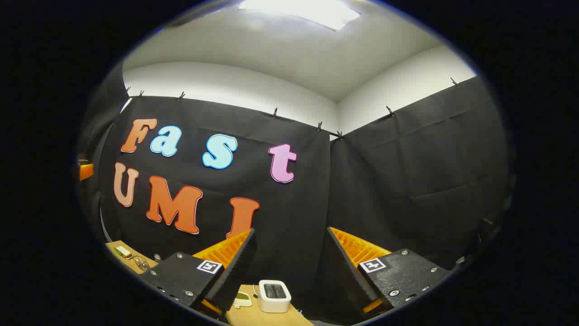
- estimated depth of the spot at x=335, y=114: 226 cm.
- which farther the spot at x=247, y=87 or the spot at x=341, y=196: The spot at x=247, y=87.
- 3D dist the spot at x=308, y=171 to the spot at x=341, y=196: 28 cm.
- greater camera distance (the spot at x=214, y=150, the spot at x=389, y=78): The spot at x=389, y=78.
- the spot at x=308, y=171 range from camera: 93 cm.
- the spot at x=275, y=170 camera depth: 83 cm.
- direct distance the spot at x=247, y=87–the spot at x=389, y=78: 188 cm.
